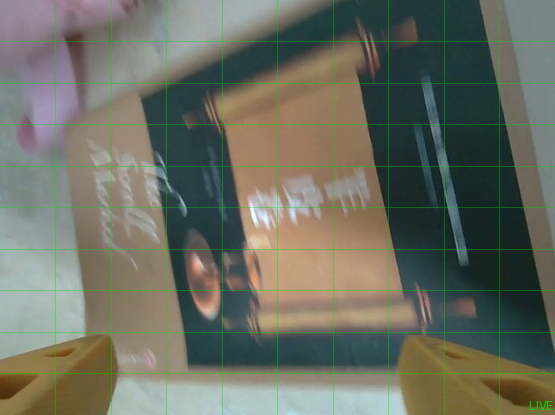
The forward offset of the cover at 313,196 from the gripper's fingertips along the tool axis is 6.0 centimetres.
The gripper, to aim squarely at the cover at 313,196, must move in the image up.
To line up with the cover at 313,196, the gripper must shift right.
